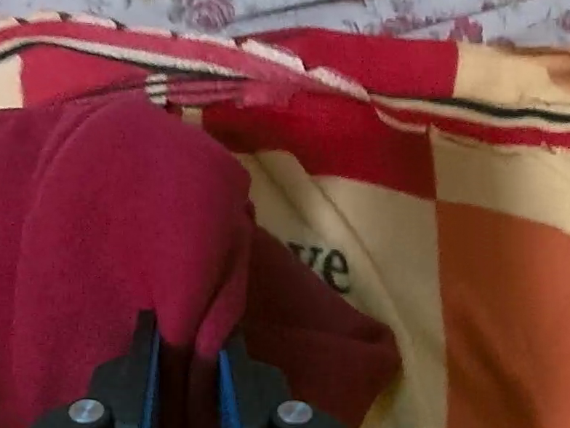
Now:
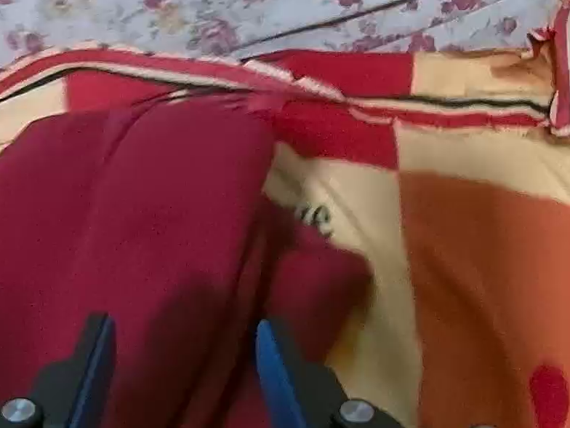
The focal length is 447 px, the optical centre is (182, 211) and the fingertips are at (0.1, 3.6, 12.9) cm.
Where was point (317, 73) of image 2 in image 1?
[335, 62]
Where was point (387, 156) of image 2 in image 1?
[421, 178]
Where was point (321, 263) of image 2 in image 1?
[338, 333]
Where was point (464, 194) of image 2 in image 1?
[512, 236]
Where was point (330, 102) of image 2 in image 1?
[351, 100]
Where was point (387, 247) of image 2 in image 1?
[418, 307]
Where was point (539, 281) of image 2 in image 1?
out of view
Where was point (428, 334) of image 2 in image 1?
[460, 425]
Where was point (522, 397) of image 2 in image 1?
out of view
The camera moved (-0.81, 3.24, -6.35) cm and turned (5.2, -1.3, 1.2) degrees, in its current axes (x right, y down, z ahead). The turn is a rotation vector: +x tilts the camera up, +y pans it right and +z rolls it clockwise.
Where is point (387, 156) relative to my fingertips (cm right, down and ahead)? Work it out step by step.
Match in image 1: (421, 178)
Lens distortion: large, but it mostly cancels out here
Without the rotation = (421, 178) rotated by (-5.2, 1.3, -1.2) degrees = (433, 213)
Shift in y = 213 - 156 = 57 px
Pixels from centre = 213 - 211 = 2 px
Depth = (focal length * move down - pixels from centre * move ahead) / shift = (447 * 3.24 - 2 * (-6.35)) / 57 = (1448.28 - (-12.7)) / 57 = 1460.98 / 57 = 25.6 cm
Right of the camera: about 12.8 cm
Down from the camera: about -3.4 cm
Offset = (right, down, depth) - fingertips = (12.8, -3.4, 25.6) - (0.1, 3.6, 12.9) = (12.7, -7.0, 12.7) cm
Between the fingers? no
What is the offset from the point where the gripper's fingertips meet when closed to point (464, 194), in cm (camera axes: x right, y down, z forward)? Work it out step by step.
Match in image 1: (512, 236)
Lens distortion: too large to triangulate
Depth by eye: about 21.5 cm
Right of the camera: about 15.9 cm
Down from the camera: about -0.9 cm
Offset = (right, down, depth) - fingertips = (15.9, -0.9, 21.5) - (0.1, 3.6, 12.9) = (15.8, -4.5, 8.6) cm
Between the fingers? no
